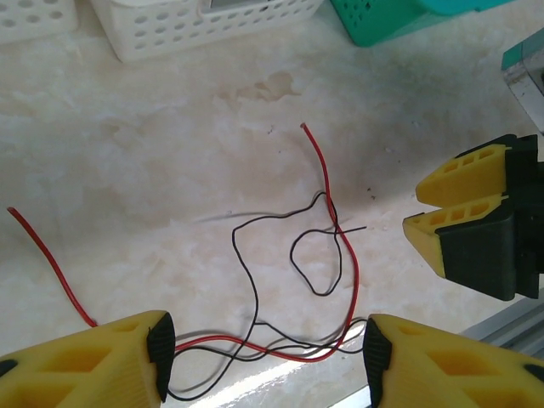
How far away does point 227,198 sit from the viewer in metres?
0.273

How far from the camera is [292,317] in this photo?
0.895ft

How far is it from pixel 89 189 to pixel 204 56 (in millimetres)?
147

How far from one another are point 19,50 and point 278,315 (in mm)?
278

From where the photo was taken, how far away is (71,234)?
23.1 centimetres

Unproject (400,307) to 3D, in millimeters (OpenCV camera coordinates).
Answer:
(125, 93, 308)

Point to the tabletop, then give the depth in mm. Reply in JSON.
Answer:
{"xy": [154, 154], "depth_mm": 259}

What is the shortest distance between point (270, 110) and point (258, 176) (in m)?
0.064

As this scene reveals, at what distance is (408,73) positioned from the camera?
14.40 inches

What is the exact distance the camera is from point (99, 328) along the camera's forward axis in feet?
0.261

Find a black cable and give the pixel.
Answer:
[294,252]

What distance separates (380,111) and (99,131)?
10.37 inches

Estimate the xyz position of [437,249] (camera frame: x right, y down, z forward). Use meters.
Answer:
(0.099, 0.025, 0.192)

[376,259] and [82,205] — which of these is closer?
[82,205]

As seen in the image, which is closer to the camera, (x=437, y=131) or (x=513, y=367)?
(x=513, y=367)

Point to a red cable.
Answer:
[355, 269]

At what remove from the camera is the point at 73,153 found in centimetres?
24.0

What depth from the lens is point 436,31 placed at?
39.3cm

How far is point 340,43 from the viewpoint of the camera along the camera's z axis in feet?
1.119

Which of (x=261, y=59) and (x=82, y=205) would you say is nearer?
(x=82, y=205)
